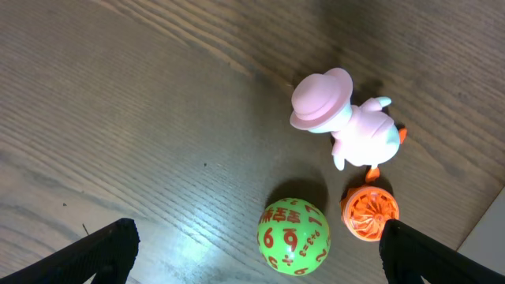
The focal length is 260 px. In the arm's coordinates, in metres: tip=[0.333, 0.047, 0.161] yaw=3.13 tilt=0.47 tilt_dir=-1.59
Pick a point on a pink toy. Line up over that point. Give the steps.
Pink toy: pixel (368, 138)
Where the gripper would land: (251, 177)
Offset right in the image ≈ 0.102 m
Offset up in the image ≈ 0.040 m
Image right, in the arm's axes = (cos(yaw), sin(yaw)) = (cos(3.13), sin(3.13)) = (-1.000, 0.012)
Image up, in the arm's axes = (-sin(yaw), cos(yaw)) = (-0.012, -1.000)
Move = offset right × image right + offset up × image up = 0.102 × (-1.000, 0.012) + 0.040 × (-0.012, -1.000) = (-0.102, -0.039) m
New position = tip + move = (0.333, 0.047) + (-0.102, -0.039) = (0.231, 0.008) m
Distance to move = √((-0.102)² + (-0.039)²) = 0.109 m
Lined up before moving (within 0.02 m)? 0.109 ≥ 0.02, so no
